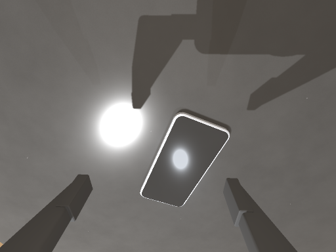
The camera is separated from the spot at x=308, y=157 by 0.209 m.
The image puts the phone located at x=183, y=159 at a depth of 0.203 m.
Relative to the camera, the spot at x=322, y=113 sits at a depth of 0.180 m.
The Euclidean distance from the spot at x=3, y=180 to the phone located at x=183, y=159 measures 0.274 m.
